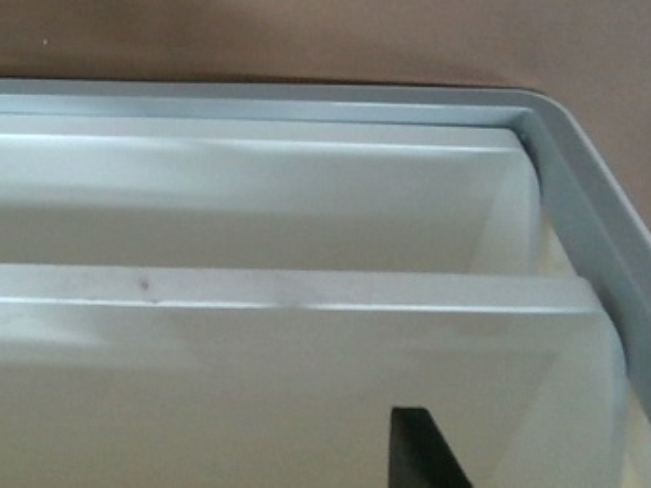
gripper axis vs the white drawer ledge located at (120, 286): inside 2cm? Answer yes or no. No.
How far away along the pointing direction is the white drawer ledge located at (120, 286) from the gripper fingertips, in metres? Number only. 0.028
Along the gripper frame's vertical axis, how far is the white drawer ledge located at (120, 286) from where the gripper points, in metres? up: 0.030
